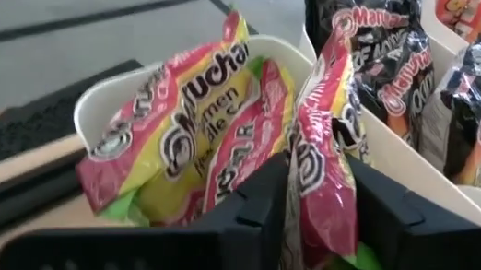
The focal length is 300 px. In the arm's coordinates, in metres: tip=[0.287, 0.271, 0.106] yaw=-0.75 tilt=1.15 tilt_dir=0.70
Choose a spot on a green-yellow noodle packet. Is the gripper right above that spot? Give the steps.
Green-yellow noodle packet: pixel (320, 163)
Going straight down, the gripper lands at: (311, 167)
Gap right in the picture ≈ -0.008 m (measured in the arm's xy plane; from this camera angle, the point appears right of the landing spot)
Gap up in the picture ≈ -0.019 m
Picture right, in the arm's axes = (cos(yaw), sin(yaw)) = (cos(-0.75), sin(-0.75)) = (0.732, -0.682)
Picture up, in the arm's axes = (-sin(yaw), cos(yaw)) = (0.682, 0.732)
Move = gap right × picture right + gap up × picture up = -0.008 × (0.732, -0.682) + (-0.019) × (0.682, 0.732) = (-0.019, -0.008) m
New position = tip + move = (0.287, 0.271) + (-0.019, -0.008) = (0.268, 0.263) m
Distance to move = √((-0.019)² + (-0.008)²) = 0.021 m
Lined up (within 0.02 m)? 0.021 ≥ 0.02, so no
